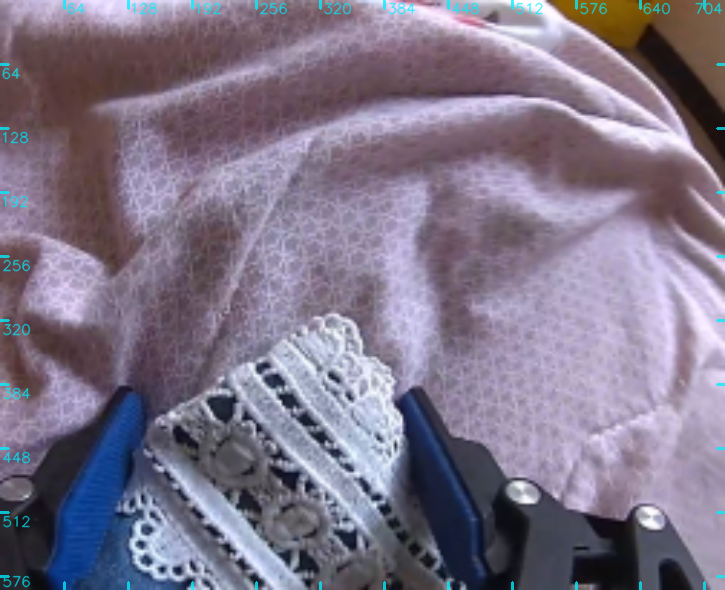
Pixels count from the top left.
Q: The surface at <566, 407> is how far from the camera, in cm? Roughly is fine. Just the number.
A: 12
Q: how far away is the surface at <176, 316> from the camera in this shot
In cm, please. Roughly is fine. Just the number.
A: 9
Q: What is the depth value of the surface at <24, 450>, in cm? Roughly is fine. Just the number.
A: 8
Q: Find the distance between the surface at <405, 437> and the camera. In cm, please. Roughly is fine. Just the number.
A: 9
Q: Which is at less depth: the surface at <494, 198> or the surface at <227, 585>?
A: surface at <227, 585>
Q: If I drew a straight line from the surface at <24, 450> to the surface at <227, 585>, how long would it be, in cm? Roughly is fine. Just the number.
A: 5
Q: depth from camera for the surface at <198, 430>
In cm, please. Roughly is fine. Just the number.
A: 8
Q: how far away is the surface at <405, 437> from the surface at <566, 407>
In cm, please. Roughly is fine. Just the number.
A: 6
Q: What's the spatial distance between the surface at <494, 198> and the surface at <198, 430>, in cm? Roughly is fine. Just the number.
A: 9
